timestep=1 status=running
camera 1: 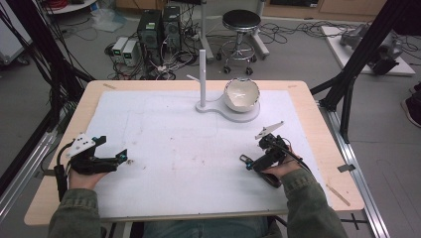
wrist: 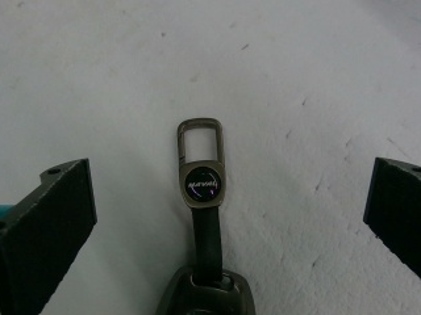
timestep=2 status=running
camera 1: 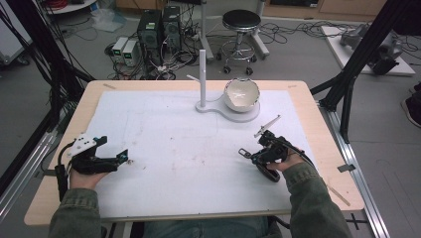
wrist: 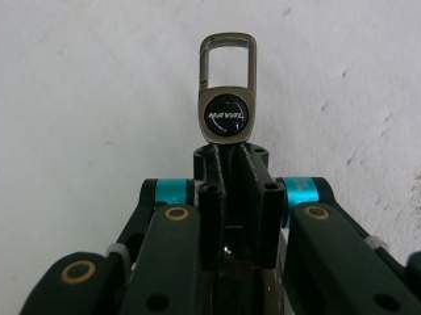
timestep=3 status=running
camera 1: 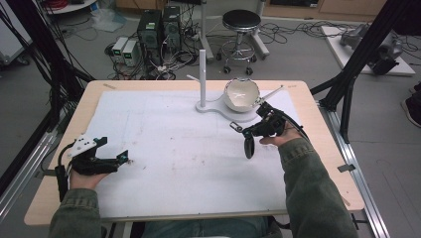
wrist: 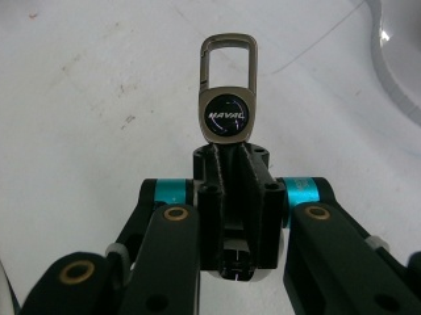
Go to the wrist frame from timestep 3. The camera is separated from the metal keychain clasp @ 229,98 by 4.7 in.
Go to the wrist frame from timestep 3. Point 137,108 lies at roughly 9.8 in from the camera.
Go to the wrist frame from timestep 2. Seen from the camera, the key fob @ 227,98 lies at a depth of 4.3 in.
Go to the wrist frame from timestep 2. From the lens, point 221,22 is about 5.9 in away.
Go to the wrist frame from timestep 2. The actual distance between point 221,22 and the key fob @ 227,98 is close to 2.5 in.
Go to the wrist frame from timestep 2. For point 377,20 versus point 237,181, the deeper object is point 377,20.
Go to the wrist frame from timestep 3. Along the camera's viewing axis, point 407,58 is 8.2 in out.
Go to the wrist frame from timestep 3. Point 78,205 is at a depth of 9.2 in.
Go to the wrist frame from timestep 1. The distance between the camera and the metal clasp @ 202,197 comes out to 4.8 in.
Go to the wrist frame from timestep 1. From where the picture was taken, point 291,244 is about 4.9 in away.
